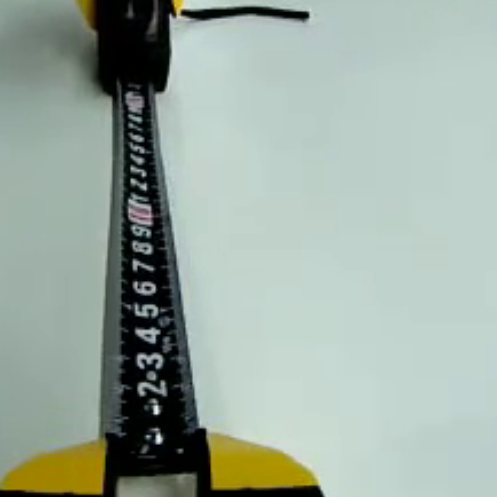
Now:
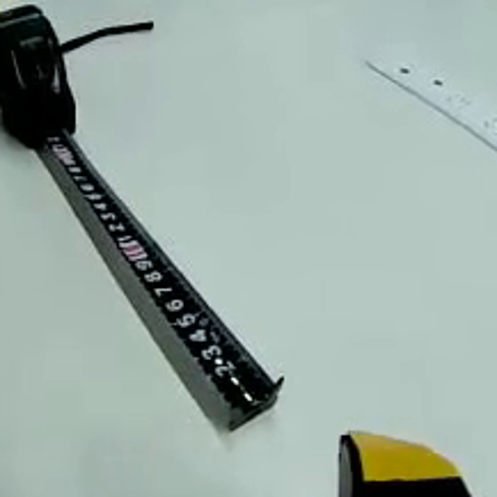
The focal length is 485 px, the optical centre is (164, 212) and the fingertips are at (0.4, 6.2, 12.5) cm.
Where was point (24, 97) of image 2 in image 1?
[113, 37]
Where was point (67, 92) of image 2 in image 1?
[165, 45]
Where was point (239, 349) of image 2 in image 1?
[184, 372]
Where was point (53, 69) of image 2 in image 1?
[152, 15]
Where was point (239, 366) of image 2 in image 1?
[171, 393]
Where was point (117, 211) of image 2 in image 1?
[152, 171]
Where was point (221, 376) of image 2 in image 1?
[139, 395]
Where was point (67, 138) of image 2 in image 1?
[149, 91]
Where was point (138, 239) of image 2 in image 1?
[154, 205]
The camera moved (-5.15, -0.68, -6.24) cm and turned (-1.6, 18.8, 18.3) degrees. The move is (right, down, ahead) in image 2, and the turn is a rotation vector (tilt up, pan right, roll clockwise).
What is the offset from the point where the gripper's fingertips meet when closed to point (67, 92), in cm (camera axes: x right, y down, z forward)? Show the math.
In image 1: (165, 45)
Lens distortion: small
With the camera's turn undone = (165, 45) rotated by (1.6, -18.8, -18.3) degrees = (-59, 52)
Parallax in x = -59 - 67 = -126 px
Pixels from centre = -59 - 164 = -223 px
Depth = (focal length * move right - pixels from centre * move ahead) / parallax = (485 * (-5.15) - (-223) * (-6.24)) / (-126) = (-2497.75 - 1391.52) / (-126) = -3889.27 / (-126) = 30.9 cm
Right of the camera ≈ -6.4 cm
Down from the camera ≈ -7.9 cm
From the fingertips = (right, down, depth) - fingertips = (-6.4, -7.9, 30.9) - (0.4, 6.2, 12.5) = (-6.8, -14.1, 18.4) cm
Between the fingers? no
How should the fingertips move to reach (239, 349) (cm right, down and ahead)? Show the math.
In image 1: (184, 372)
Lens distortion: small
With the camera's turn undone = (184, 372) rotated by (1.6, -18.8, -18.3) degrees = (73, 372)
Parallax in x = 73 - 239 = -166 px
Pixels from centre = 73 - 164 = -91 px
Depth = (focal length * move right - pixels from centre * move ahead) / parallax = (485 * (-5.15) - (-91) * (-6.24)) / (-166) = (-2497.75 - 567.84) / (-166) = -3065.59 / (-166) = 18.5 cm
Right of the camera ≈ 2.9 cm
Down from the camera ≈ 5.4 cm
From the fingertips = (right, down, depth) - fingertips = (2.9, 5.4, 18.5) - (0.4, 6.2, 12.5) = (2.5, -0.8, 6.0) cm
Between the fingers? no
